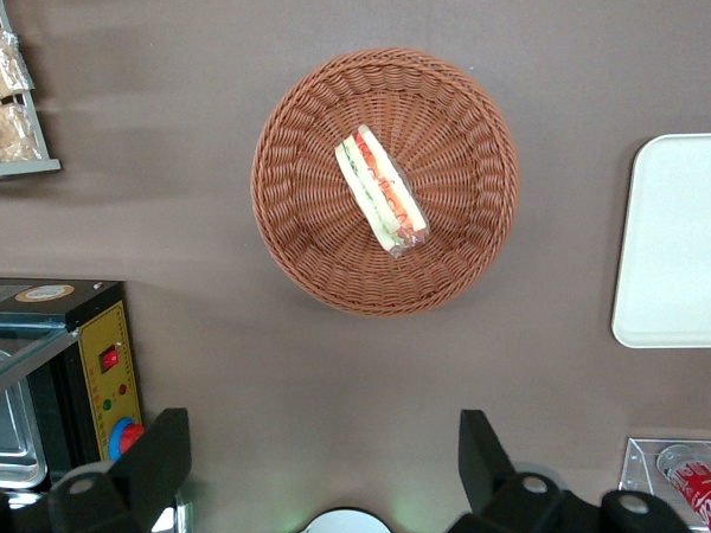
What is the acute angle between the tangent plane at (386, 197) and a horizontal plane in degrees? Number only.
40

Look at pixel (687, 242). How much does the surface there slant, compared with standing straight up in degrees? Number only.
90

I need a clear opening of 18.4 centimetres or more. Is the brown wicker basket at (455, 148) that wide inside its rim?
yep

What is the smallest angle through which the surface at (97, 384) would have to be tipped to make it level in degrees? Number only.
89

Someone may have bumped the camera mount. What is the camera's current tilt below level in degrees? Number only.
73

